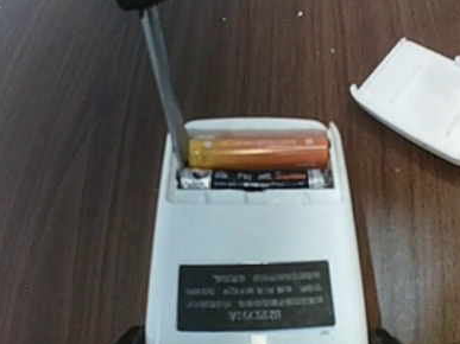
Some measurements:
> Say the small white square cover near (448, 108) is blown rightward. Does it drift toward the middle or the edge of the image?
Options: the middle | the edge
the edge
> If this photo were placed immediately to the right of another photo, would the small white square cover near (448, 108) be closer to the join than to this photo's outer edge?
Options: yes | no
no
